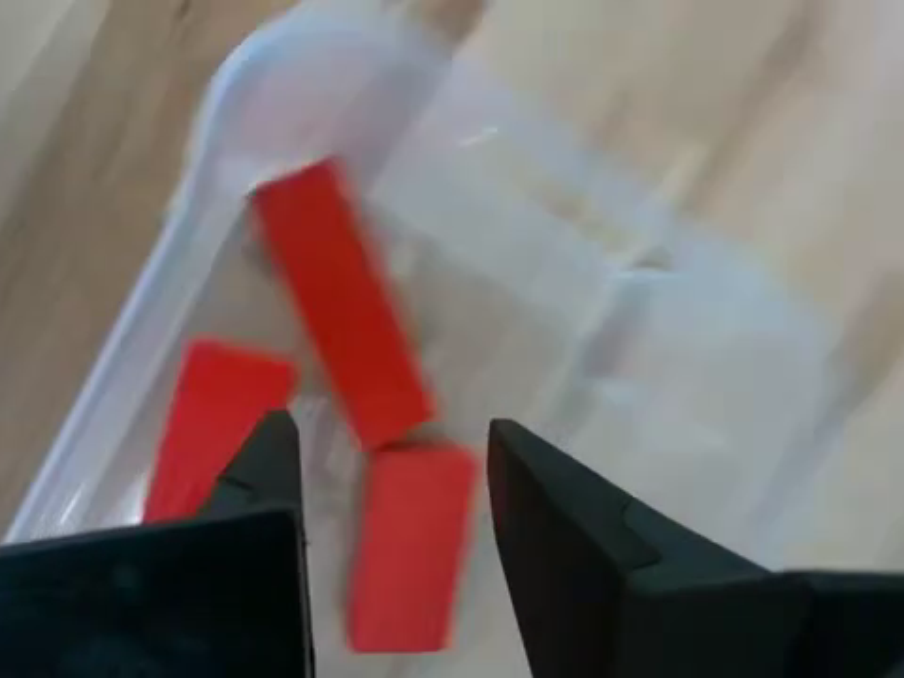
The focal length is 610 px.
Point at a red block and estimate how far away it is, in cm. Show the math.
Pixel: (306, 213)
Edge pixels: (289, 176), (400, 436)
Span in pixels = √((400 - 289)² + (436 - 176)²) = 283 px
Real span ≈ 7.3 cm
Depth = focal length · real span / span in pixels = 610 · 7.3 / 283 = 15.7 cm
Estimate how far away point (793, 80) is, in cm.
20.4
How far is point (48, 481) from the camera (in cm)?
16.1
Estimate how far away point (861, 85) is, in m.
0.21
